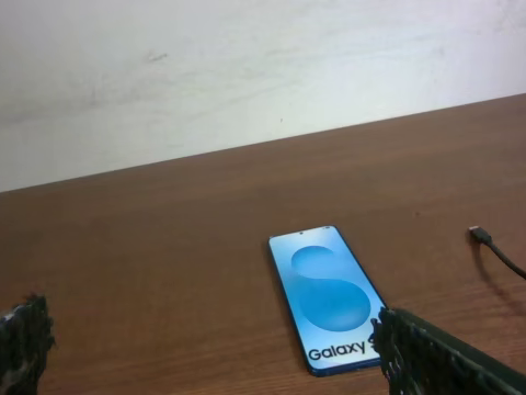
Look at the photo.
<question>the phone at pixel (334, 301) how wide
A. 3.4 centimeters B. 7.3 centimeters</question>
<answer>B</answer>
